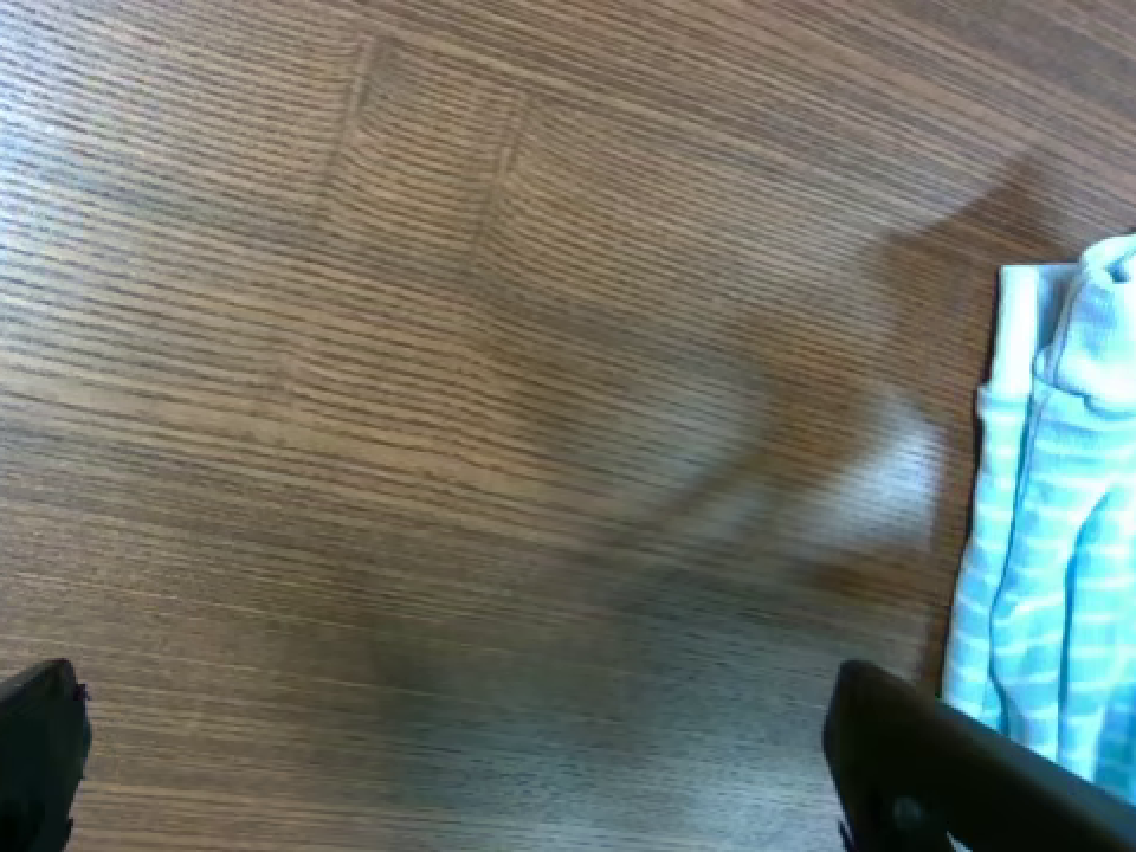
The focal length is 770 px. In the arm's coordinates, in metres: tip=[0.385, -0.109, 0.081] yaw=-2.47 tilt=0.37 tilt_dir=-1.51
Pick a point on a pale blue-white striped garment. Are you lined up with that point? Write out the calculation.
Pale blue-white striped garment: at (1089, 566)
Where the gripper would land: (374, 507)
Gap right in the image ≈ 0.221 m
Gap up in the image ≈ -0.027 m
Image right, in the arm's axes = (cos(yaw), sin(yaw)) = (cos(-2.47), sin(-2.47)) = (-0.783, -0.622)
Image up, in the arm's axes = (-sin(yaw), cos(yaw)) = (0.622, -0.783)
Move = gap right × image right + gap up × image up = 0.221 × (-0.783, -0.622) + (-0.027) × (0.622, -0.783) = (-0.190, -0.116) m
Goal = tip + move = (0.385, -0.109) + (-0.190, -0.116) = (0.195, -0.225) m
Length of the move = √((-0.190)² + (-0.116)²) = 0.223 m
Lined up (within 0.02 m)? 0.223 ≥ 0.02, so no
